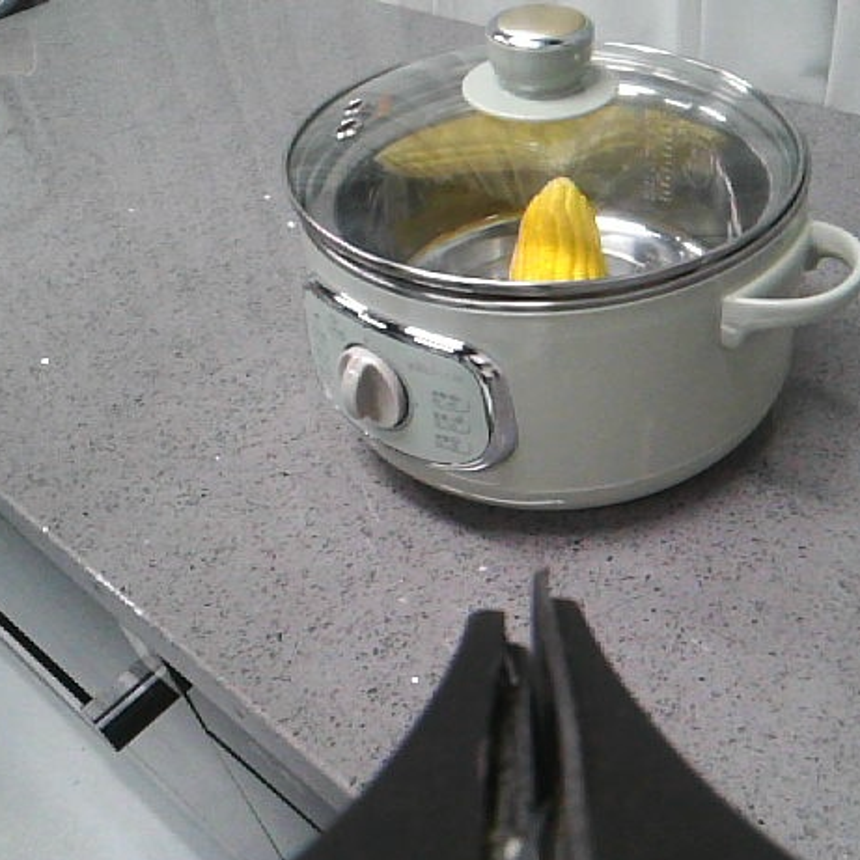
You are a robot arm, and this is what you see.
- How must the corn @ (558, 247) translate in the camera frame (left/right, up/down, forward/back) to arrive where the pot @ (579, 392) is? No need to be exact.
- 0.00 meters to the right; 0.08 meters down; 0.09 meters back
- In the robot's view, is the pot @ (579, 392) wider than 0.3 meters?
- no
